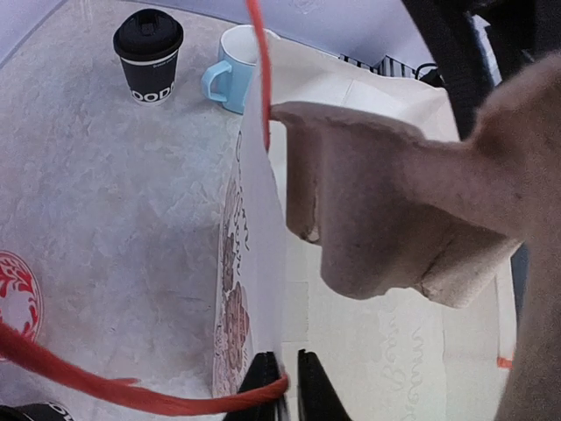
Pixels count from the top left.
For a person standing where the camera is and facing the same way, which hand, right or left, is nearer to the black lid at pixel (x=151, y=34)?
left

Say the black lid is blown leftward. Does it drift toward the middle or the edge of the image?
the edge

